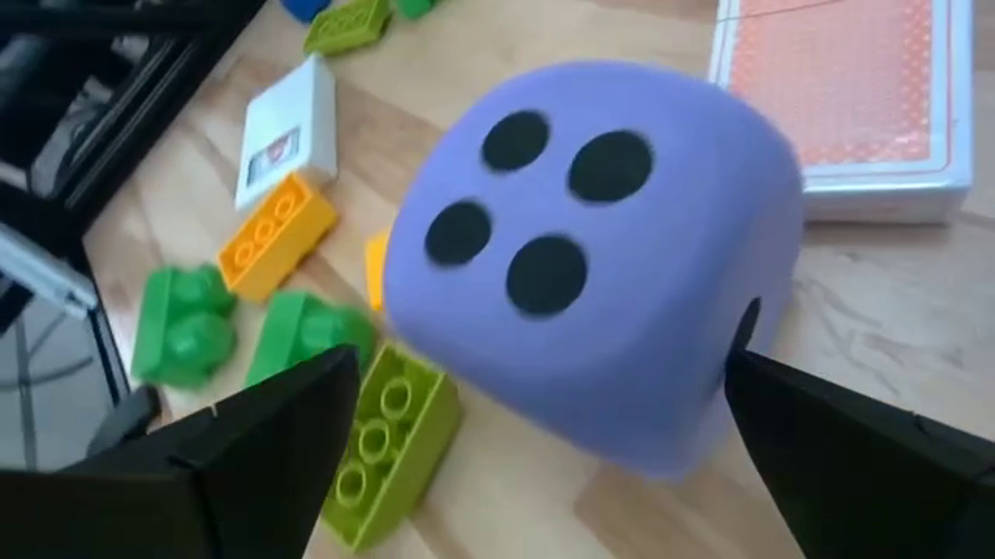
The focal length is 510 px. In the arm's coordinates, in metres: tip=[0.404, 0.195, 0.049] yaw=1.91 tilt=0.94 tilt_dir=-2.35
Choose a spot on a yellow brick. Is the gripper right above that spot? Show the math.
Yellow brick: pixel (285, 227)
Where the gripper would land: (636, 416)
Offset right in the image ≈ -0.156 m
Offset up in the image ≈ 0.103 m
Image right, in the arm's axes = (cos(yaw), sin(yaw)) = (cos(1.91), sin(1.91)) = (-0.333, 0.943)
Image up, in the arm's axes = (-sin(yaw), cos(yaw)) = (-0.943, -0.333)
Move = offset right * image right + offset up * image up = -0.156 * (-0.333, 0.943) + 0.103 * (-0.943, -0.333) = (-0.045, -0.181) m
Goal = tip + move = (0.404, 0.195) + (-0.045, -0.181) = (0.359, 0.014) m
Length of the move = sqrt((-0.045)^2 + (-0.181)^2) = 0.187 m
Lined up (within 0.02 m)? 0.187 >= 0.02, so no
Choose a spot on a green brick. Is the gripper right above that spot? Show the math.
Green brick: pixel (184, 340)
Where the gripper would land: (636, 416)
Offset right in the image ≈ -0.214 m
Offset up in the image ≈ 0.053 m
Image right, in the arm's axes = (cos(yaw), sin(yaw)) = (cos(1.91), sin(1.91)) = (-0.333, 0.943)
Image up, in the arm's axes = (-sin(yaw), cos(yaw)) = (-0.943, -0.333)
Move = offset right * image right + offset up * image up = -0.214 * (-0.333, 0.943) + 0.053 * (-0.943, -0.333) = (0.021, -0.219) m
Goal = tip + move = (0.404, 0.195) + (0.021, -0.219) = (0.425, -0.024) m
Length of the move = sqrt(0.021^2 + (-0.219)^2) = 0.220 m
Lined up (within 0.02 m)? 0.220 >= 0.02, so no
